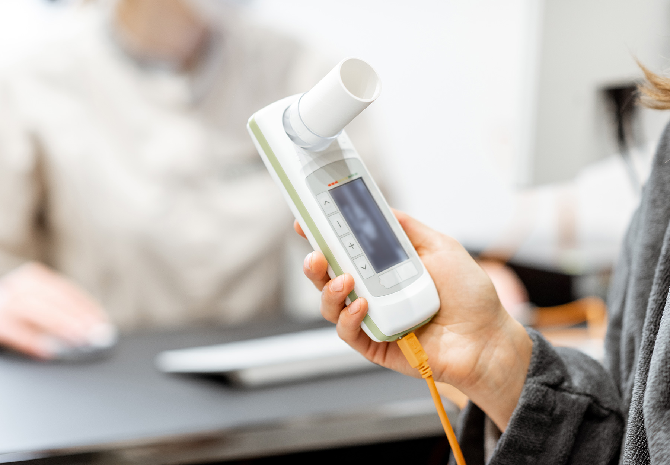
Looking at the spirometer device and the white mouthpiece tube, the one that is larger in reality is the spirometer device.
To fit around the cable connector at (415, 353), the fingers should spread 11 millimetres.
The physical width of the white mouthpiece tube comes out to 27 millimetres.
